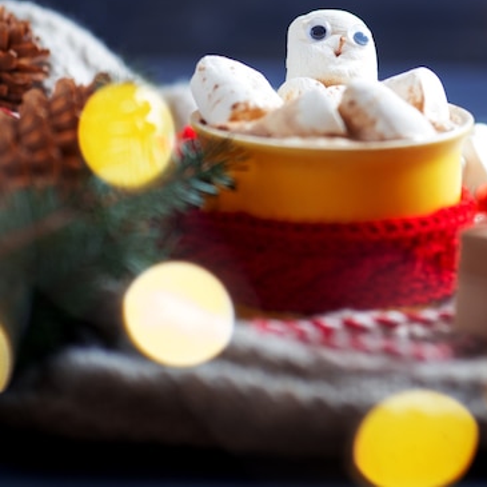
Does the hot chocolate in cup lie beyond 40 cm of the camera? Return a boolean. Answer: true
Is distance camera to the point at (4, 59) smaller than 39 cm? Return a boolean. Answer: false
How far back from the lens is the red knitted scarf? Answer: 58.9 cm
Need depth of the white marshmallow piece seen at (303, 118) from the camera. Answer: 60.0 cm
depth from camera for the point at (390, 110) Answer: 59.8 cm
What's the depth to the point at (256, 351)? Answer: 53.8 cm
